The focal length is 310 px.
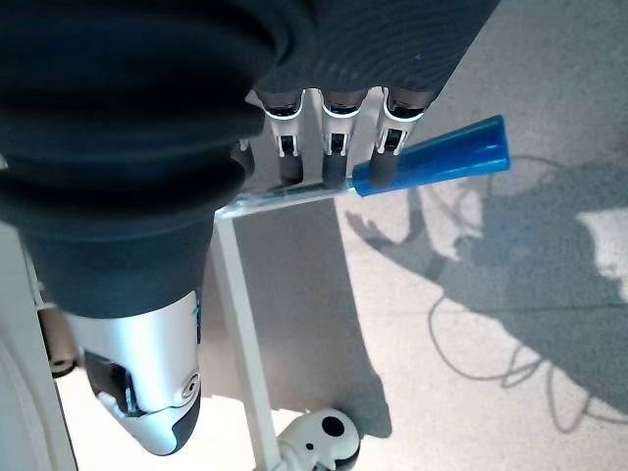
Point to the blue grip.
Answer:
(431,160)

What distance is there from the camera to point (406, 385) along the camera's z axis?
20.00 inches

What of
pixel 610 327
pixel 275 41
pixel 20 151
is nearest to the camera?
pixel 20 151

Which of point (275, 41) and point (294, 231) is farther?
point (294, 231)

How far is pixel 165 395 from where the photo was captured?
3.27 inches

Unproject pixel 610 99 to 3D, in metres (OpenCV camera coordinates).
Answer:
(0.362, -0.176, 0.353)

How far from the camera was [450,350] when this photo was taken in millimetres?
470

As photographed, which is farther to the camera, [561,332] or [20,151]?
[561,332]

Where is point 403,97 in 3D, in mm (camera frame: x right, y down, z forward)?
(42, -62, 125)

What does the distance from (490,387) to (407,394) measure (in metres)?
0.121

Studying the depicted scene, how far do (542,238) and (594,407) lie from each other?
8.97 inches

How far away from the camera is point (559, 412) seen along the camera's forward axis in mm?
413

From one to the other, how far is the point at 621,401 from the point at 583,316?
11.6 cm

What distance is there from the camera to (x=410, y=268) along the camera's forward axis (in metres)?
0.480

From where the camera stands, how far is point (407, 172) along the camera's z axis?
0.624 ft

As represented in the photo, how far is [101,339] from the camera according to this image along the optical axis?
0.225ft

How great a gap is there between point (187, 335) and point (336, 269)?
0.458m

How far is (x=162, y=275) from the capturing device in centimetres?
6.5
